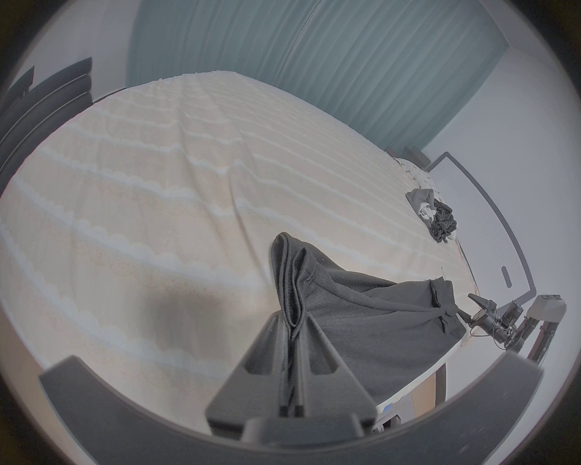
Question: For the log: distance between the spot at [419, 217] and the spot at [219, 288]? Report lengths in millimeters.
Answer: 801

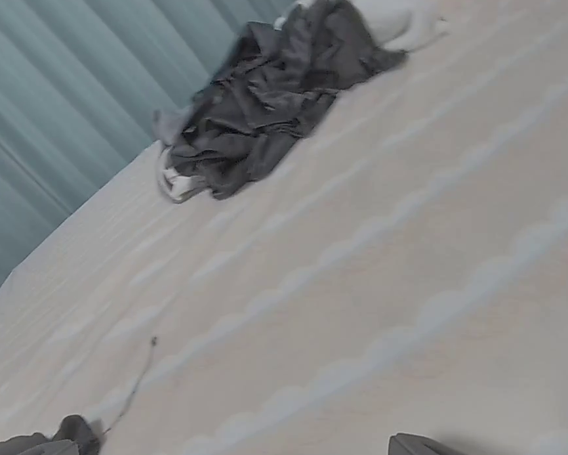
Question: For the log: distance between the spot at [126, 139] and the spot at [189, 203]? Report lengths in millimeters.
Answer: 1299

